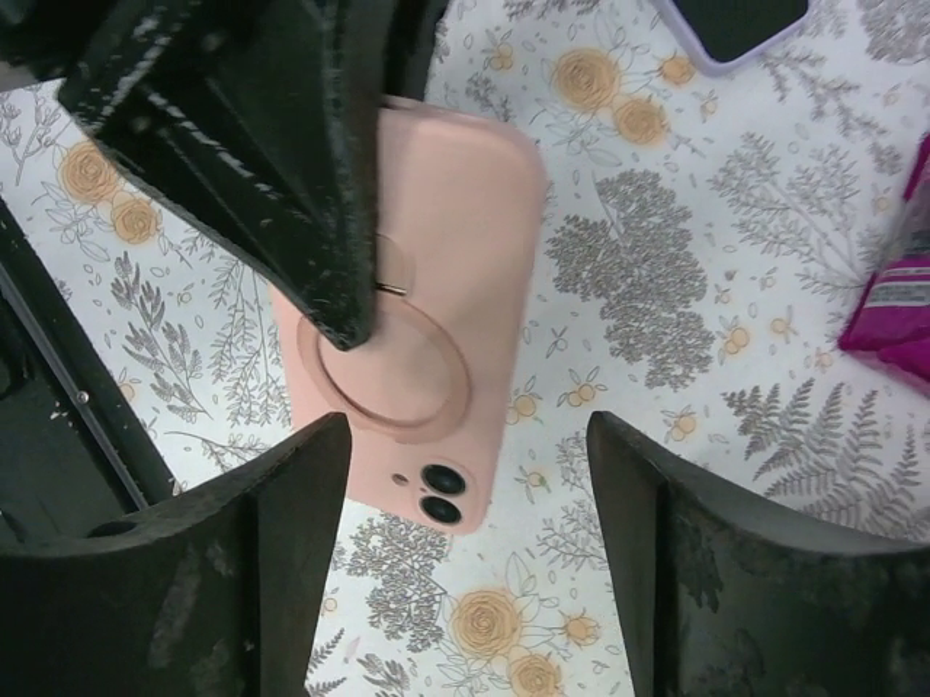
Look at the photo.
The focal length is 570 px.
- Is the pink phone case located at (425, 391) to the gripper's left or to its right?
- left
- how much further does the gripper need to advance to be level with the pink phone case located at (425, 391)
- around 2.0 centimeters
